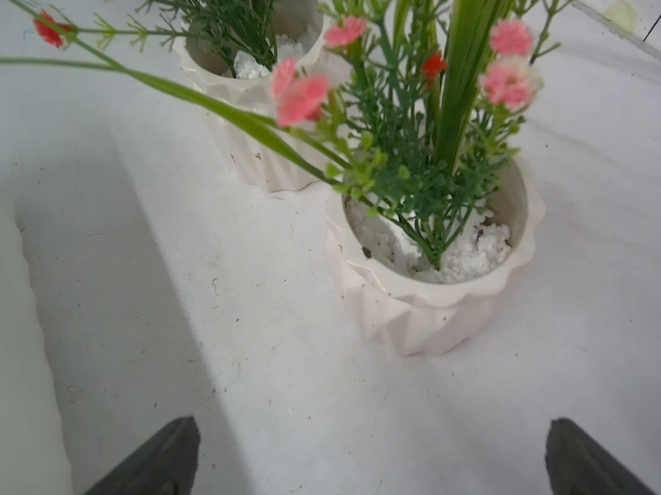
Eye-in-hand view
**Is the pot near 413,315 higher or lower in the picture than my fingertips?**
In the picture, the pot near 413,315 appears higher than the fingertips.

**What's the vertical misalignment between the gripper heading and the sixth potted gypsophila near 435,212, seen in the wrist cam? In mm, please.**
38 mm up in the tool frame.

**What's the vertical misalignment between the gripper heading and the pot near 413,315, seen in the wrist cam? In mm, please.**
3 mm up in the tool frame.

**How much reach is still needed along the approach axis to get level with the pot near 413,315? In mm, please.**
Something like 44 mm.

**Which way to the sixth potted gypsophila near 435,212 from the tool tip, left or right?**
It's right for the sixth potted gypsophila near 435,212.

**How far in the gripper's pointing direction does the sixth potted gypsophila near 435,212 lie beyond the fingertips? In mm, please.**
About 55 mm, forward only.

